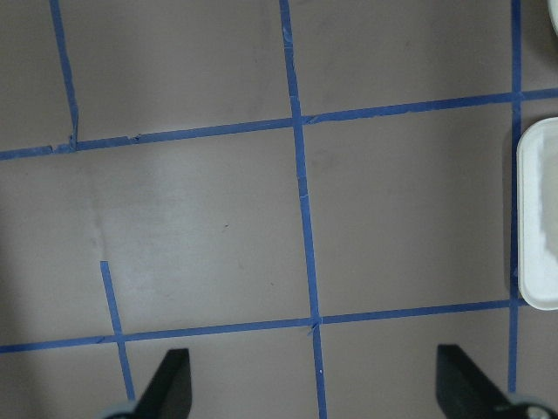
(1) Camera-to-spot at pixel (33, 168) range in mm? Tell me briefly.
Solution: Looks like 463 millimeters.
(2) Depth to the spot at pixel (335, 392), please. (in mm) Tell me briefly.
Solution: It's roughly 516 millimeters from the lens.
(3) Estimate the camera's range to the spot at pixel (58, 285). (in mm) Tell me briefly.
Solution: That's 494 millimeters.
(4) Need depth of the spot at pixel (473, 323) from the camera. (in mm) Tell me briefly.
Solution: About 491 millimeters from the camera.
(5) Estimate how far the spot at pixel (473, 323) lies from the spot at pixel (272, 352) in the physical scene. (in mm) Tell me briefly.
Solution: I'd say 248 millimeters.
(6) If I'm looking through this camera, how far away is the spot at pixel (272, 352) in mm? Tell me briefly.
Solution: It's 506 millimeters away.
